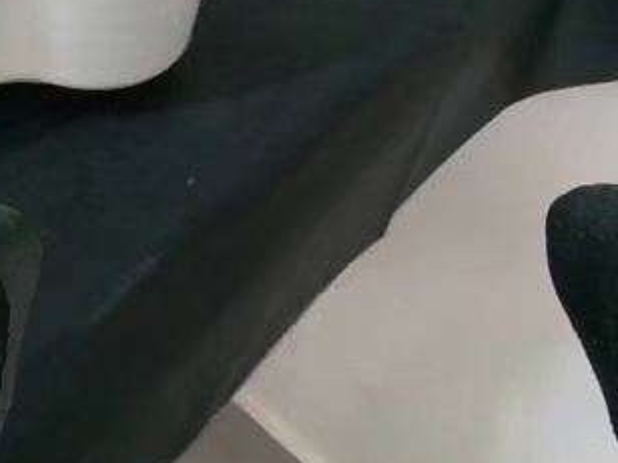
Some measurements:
Operator: Depth-wise, how much farther is point (534,27) than point (600,193) in metres?
Robot: 0.310
Operator: How far away does point (17,131) sit from the point where this was shot in metres?
Robot: 0.229
Operator: Depth reading at point (107,91) in metres?
Robot: 0.248
Operator: I need to know which of point (175,117) and point (350,435) is farther from the camera.
Robot: point (350,435)
